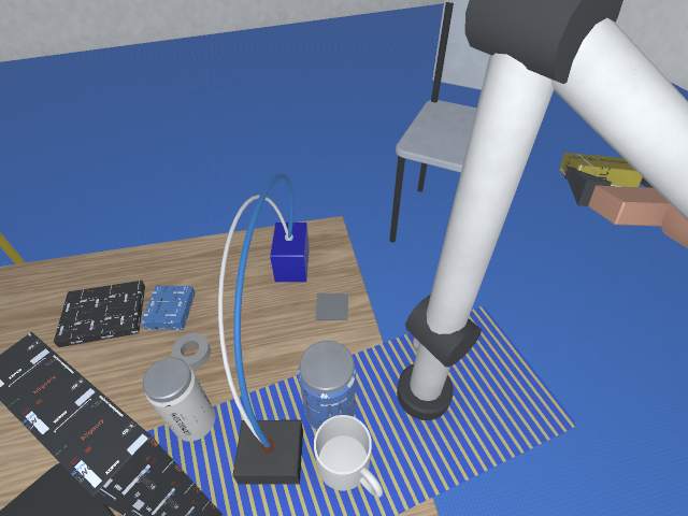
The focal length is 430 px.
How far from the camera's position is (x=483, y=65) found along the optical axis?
5.137 ft

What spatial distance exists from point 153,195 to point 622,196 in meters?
2.025

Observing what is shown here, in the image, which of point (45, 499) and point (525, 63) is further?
point (45, 499)

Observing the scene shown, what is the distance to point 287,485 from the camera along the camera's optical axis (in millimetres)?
615

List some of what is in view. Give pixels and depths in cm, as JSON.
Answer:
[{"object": "box", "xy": [100, 313], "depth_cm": 79.8}, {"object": "mug", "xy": [345, 455], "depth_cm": 63.9}, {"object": "jar", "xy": [327, 382], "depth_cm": 56.3}]

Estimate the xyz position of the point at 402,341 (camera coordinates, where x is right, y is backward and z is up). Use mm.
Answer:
(107, -777, -152)

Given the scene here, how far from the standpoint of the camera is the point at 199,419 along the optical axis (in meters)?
0.623

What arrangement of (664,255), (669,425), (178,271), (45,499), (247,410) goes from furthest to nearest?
(664,255) > (669,425) > (178,271) > (45,499) > (247,410)

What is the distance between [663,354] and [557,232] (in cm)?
62.3

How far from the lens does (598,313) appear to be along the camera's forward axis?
157.8 cm

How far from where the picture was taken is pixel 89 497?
0.597 meters

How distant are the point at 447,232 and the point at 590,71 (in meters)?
0.192

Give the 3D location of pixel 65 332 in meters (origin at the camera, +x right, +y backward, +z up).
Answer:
(-0.505, -0.770, -0.135)

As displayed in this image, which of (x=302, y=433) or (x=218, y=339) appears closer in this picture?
(x=302, y=433)

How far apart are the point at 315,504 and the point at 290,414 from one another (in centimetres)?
13.7

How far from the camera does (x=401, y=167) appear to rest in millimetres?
1550

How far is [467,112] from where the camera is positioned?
167.6 centimetres

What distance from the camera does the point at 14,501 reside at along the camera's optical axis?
594mm
